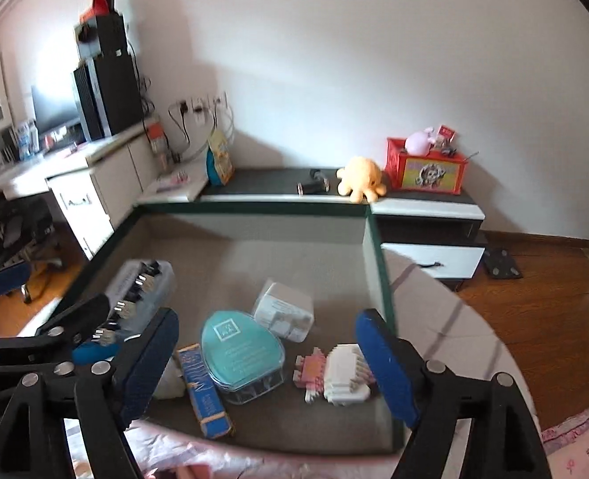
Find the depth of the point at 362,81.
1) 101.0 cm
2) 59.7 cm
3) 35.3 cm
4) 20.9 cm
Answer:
1) 101.0 cm
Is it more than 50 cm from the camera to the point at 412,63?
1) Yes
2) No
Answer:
1) Yes
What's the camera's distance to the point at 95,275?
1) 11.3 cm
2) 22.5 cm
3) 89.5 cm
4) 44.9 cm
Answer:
2) 22.5 cm
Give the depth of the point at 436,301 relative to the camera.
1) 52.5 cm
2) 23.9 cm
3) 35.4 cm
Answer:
2) 23.9 cm
